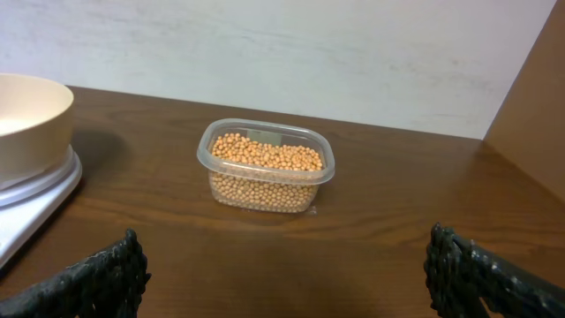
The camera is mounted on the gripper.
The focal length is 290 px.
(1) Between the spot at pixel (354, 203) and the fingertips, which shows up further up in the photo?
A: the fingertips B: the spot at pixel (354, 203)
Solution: B
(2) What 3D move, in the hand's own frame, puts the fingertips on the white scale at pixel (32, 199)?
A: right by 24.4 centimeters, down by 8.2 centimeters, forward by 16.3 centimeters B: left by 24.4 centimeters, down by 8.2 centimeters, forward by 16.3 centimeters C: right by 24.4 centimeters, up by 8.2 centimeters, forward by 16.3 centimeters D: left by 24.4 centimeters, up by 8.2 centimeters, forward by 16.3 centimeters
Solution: B
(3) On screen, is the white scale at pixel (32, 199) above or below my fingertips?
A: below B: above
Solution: B
